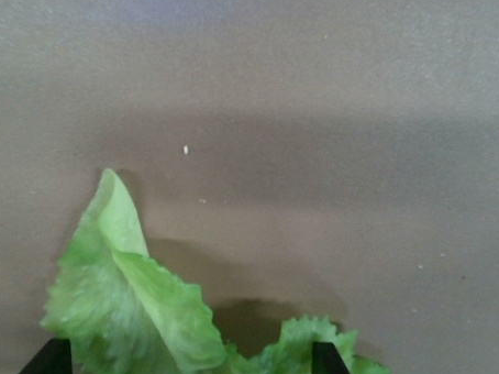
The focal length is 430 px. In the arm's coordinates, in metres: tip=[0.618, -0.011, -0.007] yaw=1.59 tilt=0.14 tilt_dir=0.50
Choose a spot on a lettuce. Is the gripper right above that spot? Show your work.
Lettuce: pixel (165, 361)
Going straight down, the gripper lands at: (195, 352)
Error right in the image ≈ -0.011 m
Error up in the image ≈ 0.006 m, ignoring height (the point only appears below the landing spot because of the viewpoint)
Image right, in the arm's axes = (cos(yaw), sin(yaw)) = (cos(1.59), sin(1.59)) = (-0.019, 1.000)
Image up, in the arm's axes = (-sin(yaw), cos(yaw)) = (-1.000, -0.019)
Move = error right × image right + error up × image up = -0.011 × (-0.019, 1.000) + 0.006 × (-1.000, -0.019) = (-0.006, -0.011) m
New position = tip + move = (0.618, -0.011) + (-0.006, -0.011) = (0.612, -0.022) m
Length of the move = √((-0.006)² + (-0.011)²) = 0.013 m
Lined up (within 0.02 m)? 0.013 < 0.02, so yes
